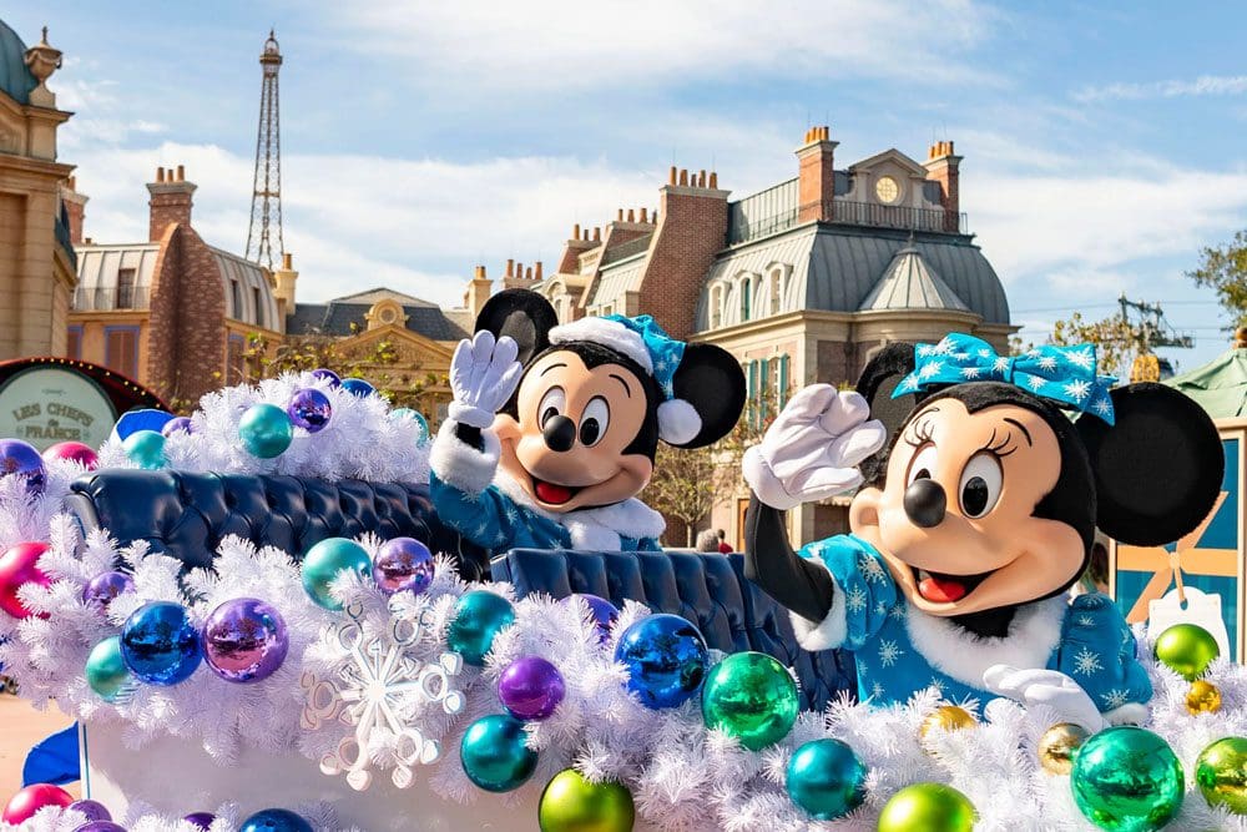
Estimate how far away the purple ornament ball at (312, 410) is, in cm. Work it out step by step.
Endpoints: (287, 410), (332, 410)
True size ≈ 16.5 cm
Size in the image = 332 − 287 = 45 px
Focal length ≈ 1380 px
Depth = focal length × true size ÷ size in the image = 1380 × 16.5 ÷ 45 = 506.0 cm
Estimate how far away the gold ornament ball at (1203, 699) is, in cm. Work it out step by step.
Endpoints: (1184, 698), (1222, 698)
True size ≈ 9.6 cm
Size in the image = 1222 − 1184 = 38 px
Depth = focal length × true size ÷ size in the image = 1380 × 9.6 ÷ 38 = 348.6 cm
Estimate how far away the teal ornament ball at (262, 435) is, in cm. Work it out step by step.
Endpoints: (265, 403), (265, 459)
True size ≈ 19.8 cm
Size in the image = 459 − 403 = 56 px
Depth = focal length × true size ÷ size in the image = 1380 × 19.8 ÷ 56 = 487.9 cm
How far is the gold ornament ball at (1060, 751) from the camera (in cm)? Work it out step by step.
Endpoints: (1074, 723), (1047, 771)
True size ≈ 9.9 cm
Size in the image = √((1074 − 1047)² + (771 − 723)²) = 55 px
Depth = focal length × true size ÷ size in the image = 1380 × 9.9 ÷ 55 = 248.4 cm
